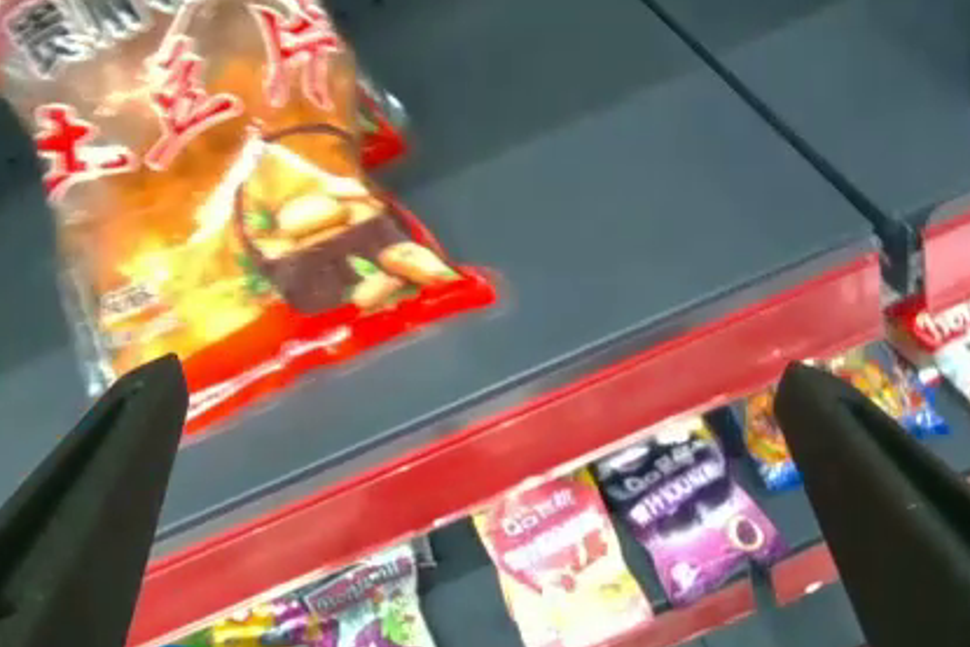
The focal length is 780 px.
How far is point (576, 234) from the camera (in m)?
0.358
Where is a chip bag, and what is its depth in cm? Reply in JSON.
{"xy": [276, 641], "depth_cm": 71.4}
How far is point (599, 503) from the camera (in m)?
0.691
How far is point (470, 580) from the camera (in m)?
0.714
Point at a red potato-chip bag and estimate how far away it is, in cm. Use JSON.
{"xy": [255, 267], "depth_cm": 31.9}
